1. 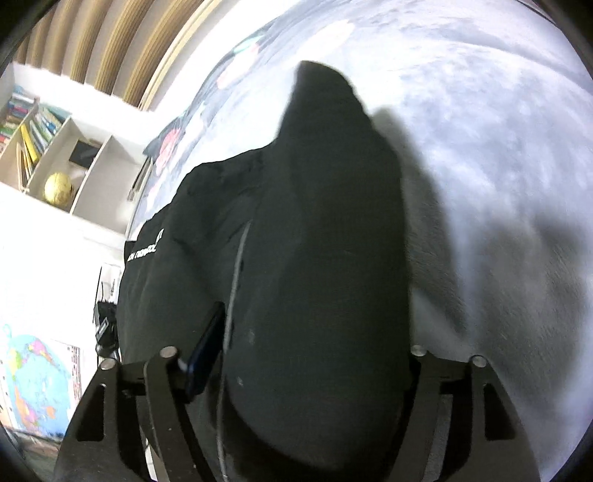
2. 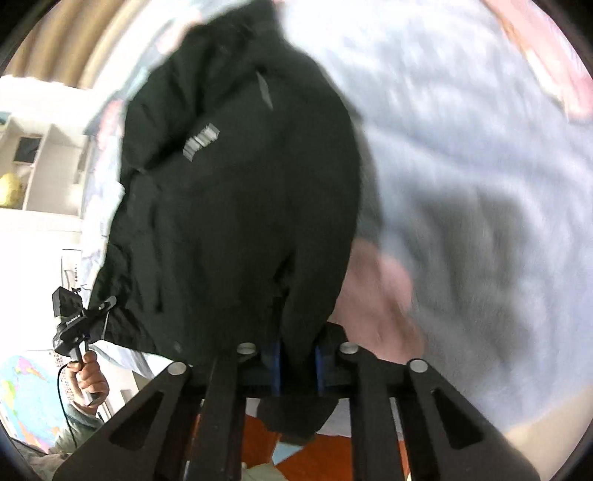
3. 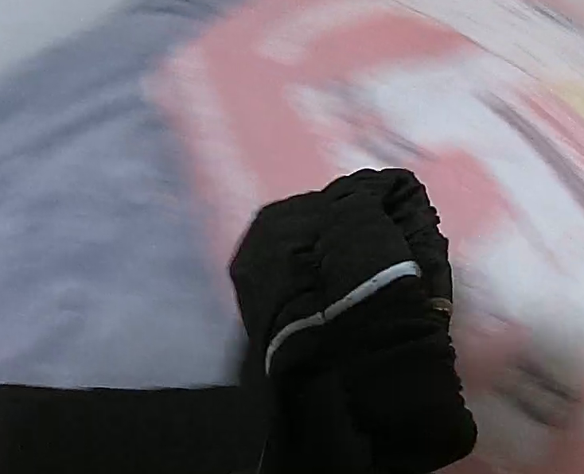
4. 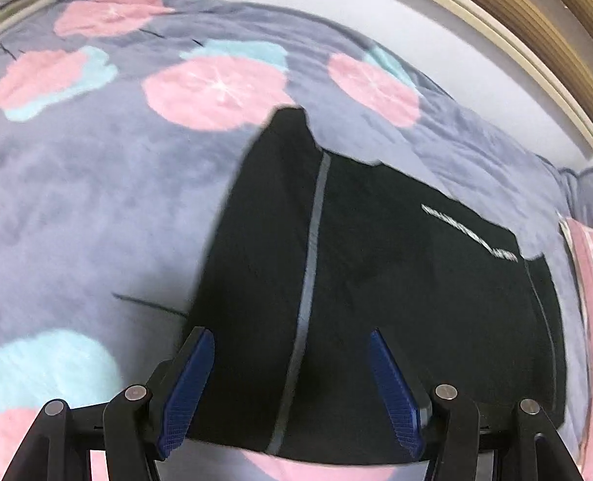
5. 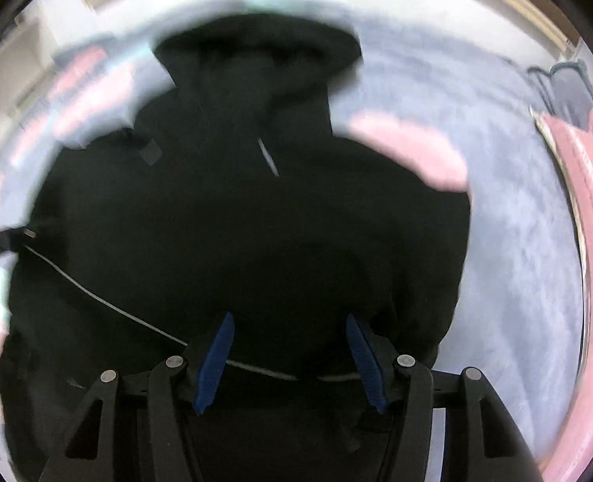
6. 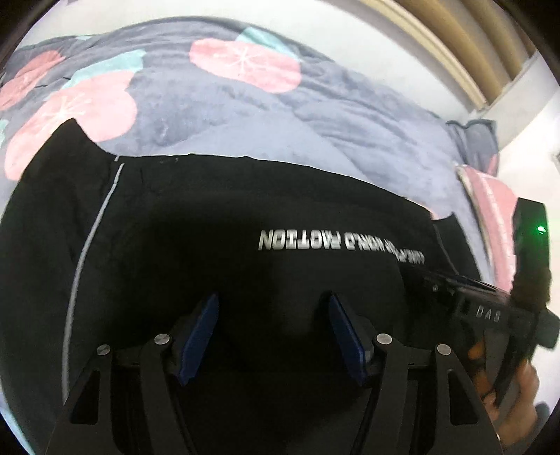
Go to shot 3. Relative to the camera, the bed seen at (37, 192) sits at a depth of 459 millimeters.
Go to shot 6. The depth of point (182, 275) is 117 millimeters.
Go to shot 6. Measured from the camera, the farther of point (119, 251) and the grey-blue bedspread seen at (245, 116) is the grey-blue bedspread seen at (245, 116).
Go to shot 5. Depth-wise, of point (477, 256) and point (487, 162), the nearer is point (477, 256).
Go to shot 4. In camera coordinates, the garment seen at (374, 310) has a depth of 231 millimeters.
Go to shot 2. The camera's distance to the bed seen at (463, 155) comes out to 155 millimeters.
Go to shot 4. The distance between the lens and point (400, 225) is 280 millimeters.
